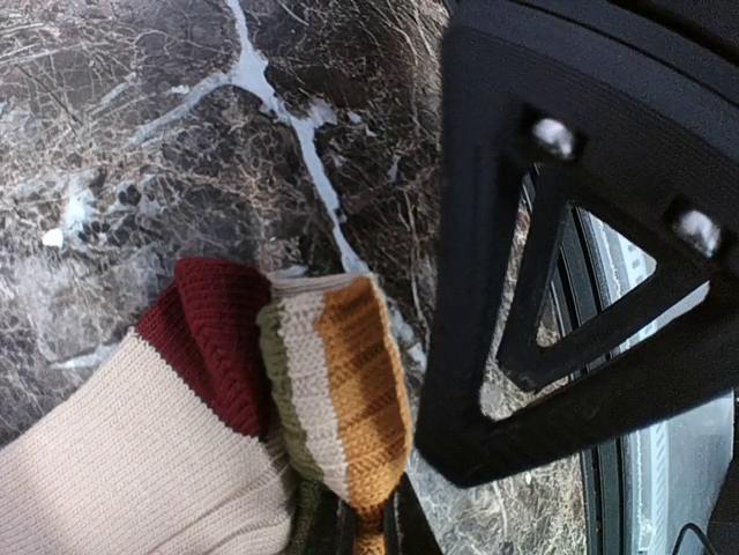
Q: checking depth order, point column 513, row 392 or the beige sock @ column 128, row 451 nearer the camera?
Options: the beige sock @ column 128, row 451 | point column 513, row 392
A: the beige sock @ column 128, row 451
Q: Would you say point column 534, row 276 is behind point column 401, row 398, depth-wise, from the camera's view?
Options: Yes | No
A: Yes
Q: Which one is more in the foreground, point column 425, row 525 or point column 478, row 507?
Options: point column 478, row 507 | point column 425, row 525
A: point column 425, row 525
